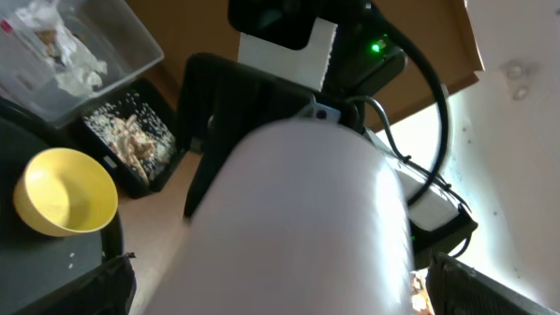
The distance from the camera to the spot at pixel (x=322, y=117) is 177 mm.
The estimated depth of the spot at pixel (x=556, y=110) from the camera is 2278 mm.
From where the picture was taken, the spot at pixel (x=190, y=112) is about 185 mm away.
